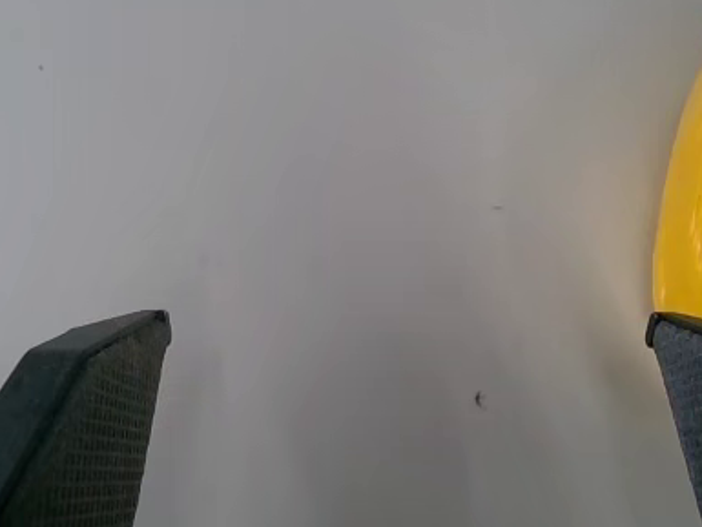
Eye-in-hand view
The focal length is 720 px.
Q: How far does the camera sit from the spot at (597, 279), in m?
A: The distance from the camera to the spot at (597, 279) is 0.149 m.
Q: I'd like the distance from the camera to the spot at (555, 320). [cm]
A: Along the camera's viewing axis, the spot at (555, 320) is 14.3 cm out.
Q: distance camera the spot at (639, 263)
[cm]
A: In this image, the depth of the spot at (639, 263) is roughly 15.3 cm.
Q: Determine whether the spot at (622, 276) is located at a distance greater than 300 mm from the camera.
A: no
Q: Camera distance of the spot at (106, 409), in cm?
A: Seen from the camera, the spot at (106, 409) lies at a depth of 7.7 cm.
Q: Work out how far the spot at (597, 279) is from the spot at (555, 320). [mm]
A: A string stretched from the spot at (597, 279) to the spot at (555, 320) would measure 15 mm.
